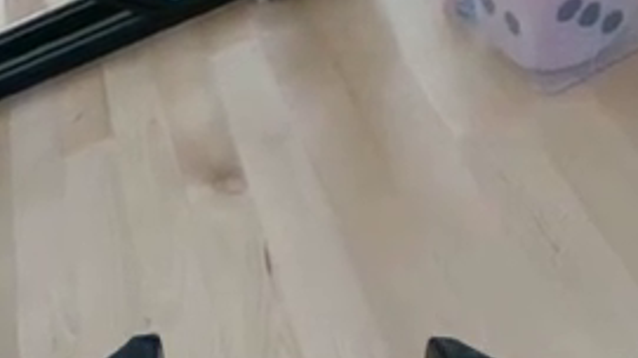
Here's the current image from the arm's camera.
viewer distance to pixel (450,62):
581 millimeters.
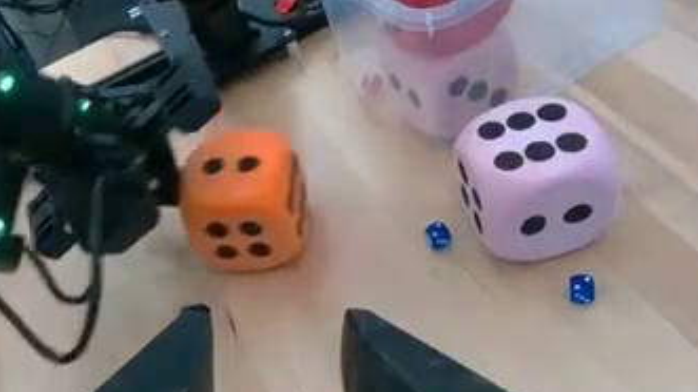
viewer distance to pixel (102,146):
412 millimeters.
